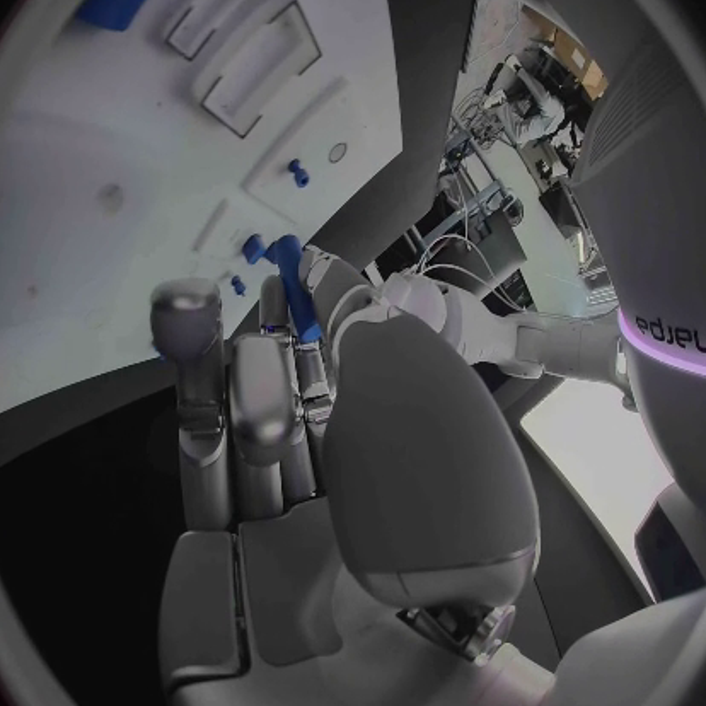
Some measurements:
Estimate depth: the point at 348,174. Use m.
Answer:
0.250m
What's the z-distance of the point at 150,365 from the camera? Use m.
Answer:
0.259m
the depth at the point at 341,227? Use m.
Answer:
0.374m
